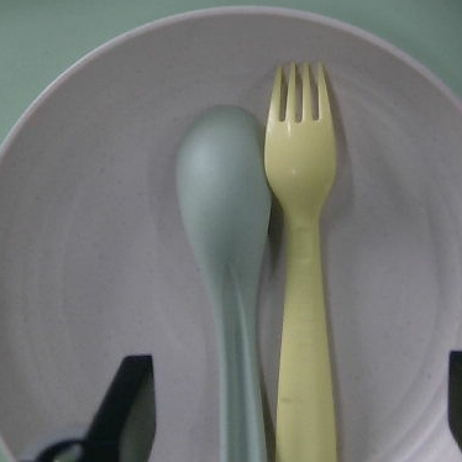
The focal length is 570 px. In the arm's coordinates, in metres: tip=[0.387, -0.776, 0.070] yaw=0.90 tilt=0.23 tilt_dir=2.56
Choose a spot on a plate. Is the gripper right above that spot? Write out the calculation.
Plate: pixel (82, 279)
Where the gripper would land: (293, 341)
Gap right in the image ≈ -0.081 m
Gap up in the image ≈ 0.024 m
Image right, in the arm's axes = (cos(yaw), sin(yaw)) = (cos(0.90), sin(0.90)) = (0.622, 0.783)
Image up, in the arm's axes = (-sin(yaw), cos(yaw)) = (-0.783, 0.622)
Move = gap right * image right + gap up * image up = -0.081 * (0.622, 0.783) + 0.024 * (-0.783, 0.622) = (-0.069, -0.048) m
Target = tip + move = (0.387, -0.776) + (-0.069, -0.048) = (0.318, -0.824) m
Length of the move = sqrt((-0.069)^2 + (-0.048)^2) = 0.084 m
Lined up (within 0.02 m)? 0.084 >= 0.02, so no
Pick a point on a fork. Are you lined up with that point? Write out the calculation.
Fork: pixel (298, 140)
Where the gripper would land: (293, 341)
Gap right in the image ≈ 0.003 m
Gap up in the image ≈ 0.073 m
Image right, in the arm's axes = (cos(yaw), sin(yaw)) = (cos(0.90), sin(0.90)) = (0.622, 0.783)
Image up, in the arm's axes = (-sin(yaw), cos(yaw)) = (-0.783, 0.622)
Move = gap right * image right + gap up * image up = 0.003 * (0.622, 0.783) + 0.073 * (-0.783, 0.622) = (-0.055, 0.048) m
Target = tip + move = (0.387, -0.776) + (-0.055, 0.048) = (0.332, -0.728) m
Length of the move = sqrt((-0.055)^2 + 0.048^2) = 0.073 m
Lined up (within 0.02 m)? 0.073 >= 0.02, so no
